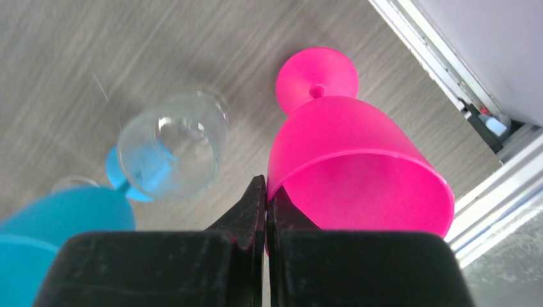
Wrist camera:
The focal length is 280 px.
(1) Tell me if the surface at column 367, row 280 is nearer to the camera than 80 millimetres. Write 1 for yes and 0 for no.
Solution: 1
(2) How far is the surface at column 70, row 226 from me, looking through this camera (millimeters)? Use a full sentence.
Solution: The z-distance from the camera to the surface at column 70, row 226 is 161 millimetres.
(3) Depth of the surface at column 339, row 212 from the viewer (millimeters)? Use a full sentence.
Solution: The surface at column 339, row 212 is at a depth of 165 millimetres.
